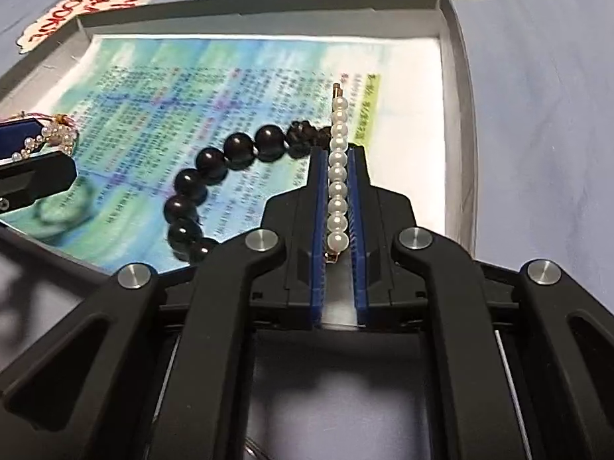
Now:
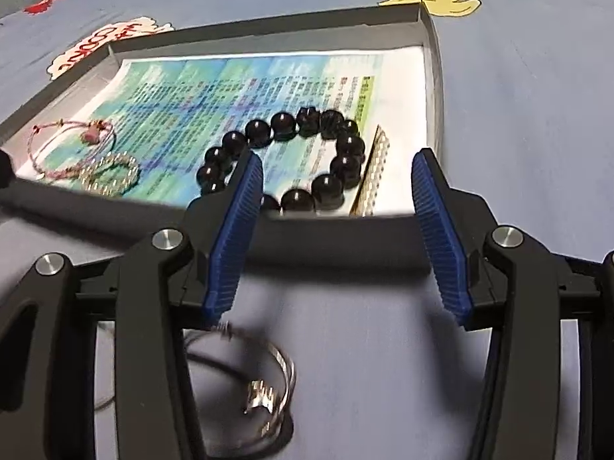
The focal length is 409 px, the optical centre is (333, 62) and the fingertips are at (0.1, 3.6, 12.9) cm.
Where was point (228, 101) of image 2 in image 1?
[206, 97]
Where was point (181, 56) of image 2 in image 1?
[157, 33]
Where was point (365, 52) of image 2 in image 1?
[370, 40]
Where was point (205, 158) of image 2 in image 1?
[175, 182]
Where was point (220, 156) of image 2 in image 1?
[191, 181]
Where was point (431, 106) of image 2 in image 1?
[454, 126]
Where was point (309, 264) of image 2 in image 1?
[308, 345]
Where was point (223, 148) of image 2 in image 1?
[195, 171]
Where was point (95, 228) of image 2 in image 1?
[51, 267]
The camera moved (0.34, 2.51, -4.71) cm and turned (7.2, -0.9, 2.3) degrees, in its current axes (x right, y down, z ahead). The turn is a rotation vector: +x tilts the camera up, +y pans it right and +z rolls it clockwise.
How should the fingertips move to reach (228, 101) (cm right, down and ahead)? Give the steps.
Same point in image 1: (206, 97)
Lens distortion: small
Without the rotation = (206, 97) rotated by (-7.2, 0.9, -2.3) degrees = (213, 154)
Disparity in y = 154 - 101 = 53 px
Pixels from centre = 154 - 62 = 92 px
Depth = (focal length * move down - pixels from centre * move ahead) / disparity = (409 * 2.51 - 92 * (-4.71)) / 53 = (1026.59 - (-433.32)) / 53 = 1459.91 / 53 = 27.5 cm
Right of the camera ≈ -7.2 cm
Down from the camera ≈ 2.7 cm
From the fingertips = (right, down, depth) - fingertips = (-7.2, 2.7, 27.5) - (0.1, 3.6, 12.9) = (-7.3, -0.9, 14.6) cm
Between the fingers? no
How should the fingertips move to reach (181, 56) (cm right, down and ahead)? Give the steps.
Same point in image 1: (157, 33)
Lens distortion: small
Without the rotation = (157, 33) rotated by (-7.2, 0.9, -2.3) degrees = (165, 91)
Disparity in y = 91 - 56 = 35 px
Pixels from centre = 91 - 62 = 29 px
Depth = (focal length * move down - pixels from centre * move ahead) / disparity = (409 * 2.51 - 29 * (-4.71)) / 35 = (1026.59 - (-136.59)) / 35 = 1163.18 / 35 = 33.2 cm
Right of the camera ≈ -13.0 cm
Down from the camera ≈ -0.6 cm
From the fingertips = (right, down, depth) - fingertips = (-13.0, -0.6, 33.2) - (0.1, 3.6, 12.9) = (-13.1, -4.2, 20.3) cm
Between the fingers? no
